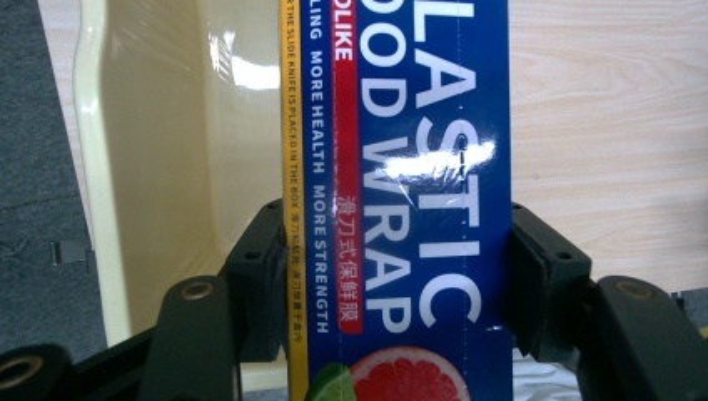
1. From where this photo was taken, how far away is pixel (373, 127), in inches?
3.3 inches
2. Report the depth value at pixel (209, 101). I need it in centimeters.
28.6 centimeters
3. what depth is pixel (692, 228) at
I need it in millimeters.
409 millimeters
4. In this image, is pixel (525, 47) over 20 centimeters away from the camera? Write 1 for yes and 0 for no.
1
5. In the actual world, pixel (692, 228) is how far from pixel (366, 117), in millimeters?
506 millimeters
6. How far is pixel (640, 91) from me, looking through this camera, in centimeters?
36.2 centimeters
